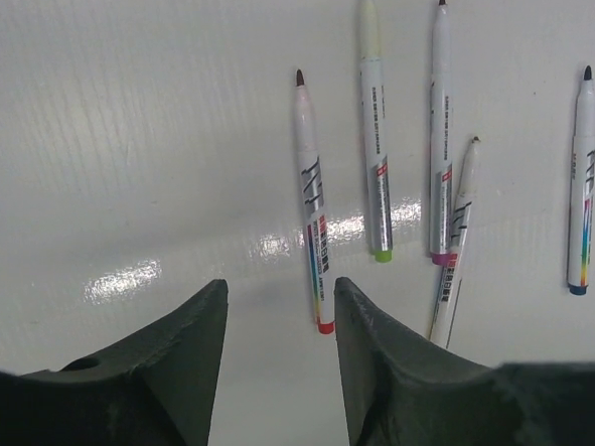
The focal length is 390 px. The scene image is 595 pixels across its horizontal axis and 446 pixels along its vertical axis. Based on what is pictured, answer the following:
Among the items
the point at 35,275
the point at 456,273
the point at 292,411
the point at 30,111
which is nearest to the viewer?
the point at 30,111

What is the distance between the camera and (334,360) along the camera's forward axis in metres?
0.23

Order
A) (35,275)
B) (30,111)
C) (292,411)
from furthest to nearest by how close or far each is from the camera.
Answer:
(292,411), (35,275), (30,111)

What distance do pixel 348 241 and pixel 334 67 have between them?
86mm

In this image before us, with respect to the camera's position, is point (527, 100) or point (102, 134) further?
point (527, 100)

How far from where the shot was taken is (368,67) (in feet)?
0.58

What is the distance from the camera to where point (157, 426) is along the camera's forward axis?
7.1 cm

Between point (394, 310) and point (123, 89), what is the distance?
17.9 cm

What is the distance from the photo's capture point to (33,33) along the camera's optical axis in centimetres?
15.3

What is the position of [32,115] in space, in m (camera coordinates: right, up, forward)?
(-0.110, 0.045, 0.162)

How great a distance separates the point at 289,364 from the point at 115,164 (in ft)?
0.46

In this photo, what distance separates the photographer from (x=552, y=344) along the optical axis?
0.26 meters

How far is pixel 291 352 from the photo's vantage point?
0.729 feet

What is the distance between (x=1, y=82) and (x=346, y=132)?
14.7 centimetres

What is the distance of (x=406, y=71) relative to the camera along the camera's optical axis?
18.4 centimetres

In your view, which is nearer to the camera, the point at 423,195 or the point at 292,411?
the point at 423,195

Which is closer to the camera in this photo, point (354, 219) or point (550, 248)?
point (354, 219)

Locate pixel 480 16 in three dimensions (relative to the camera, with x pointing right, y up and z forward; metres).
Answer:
(0.087, 0.098, 0.183)

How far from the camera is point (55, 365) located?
0.653 ft

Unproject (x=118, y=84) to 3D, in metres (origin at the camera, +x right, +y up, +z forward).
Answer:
(-0.075, 0.058, 0.164)

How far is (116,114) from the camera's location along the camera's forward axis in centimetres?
16.7

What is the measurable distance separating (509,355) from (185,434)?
0.777ft
